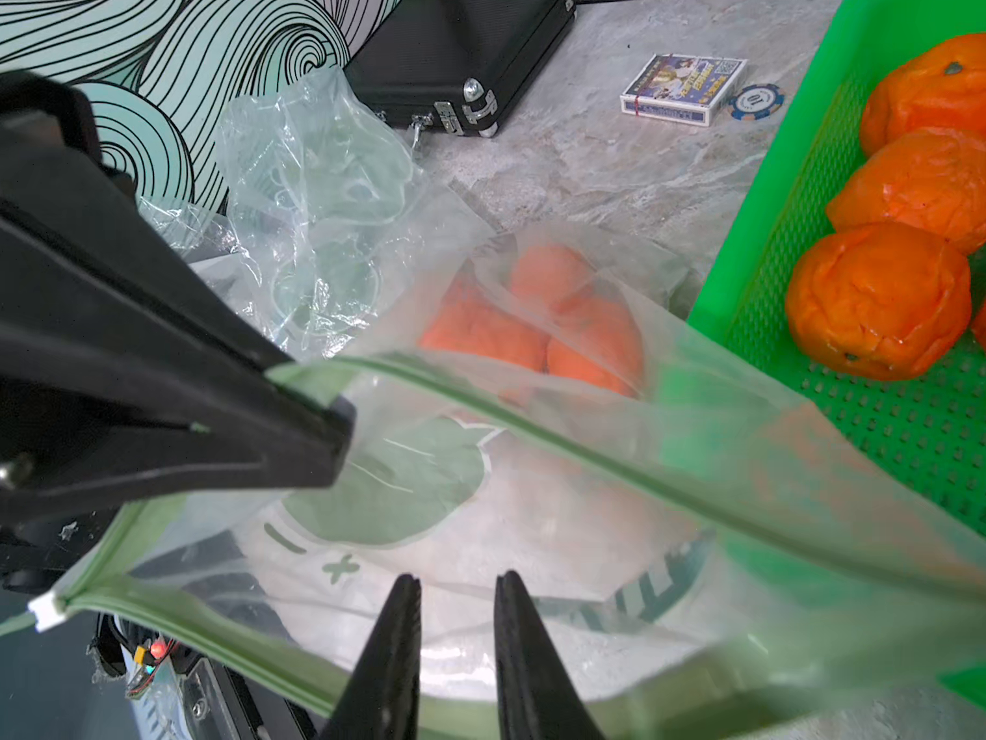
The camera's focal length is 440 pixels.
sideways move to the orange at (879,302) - right: 21.3 cm
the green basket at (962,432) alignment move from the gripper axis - right: 26.2 cm and down: 4.9 cm
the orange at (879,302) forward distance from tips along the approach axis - 14.3 cm
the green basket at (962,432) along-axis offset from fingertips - 12.1 cm
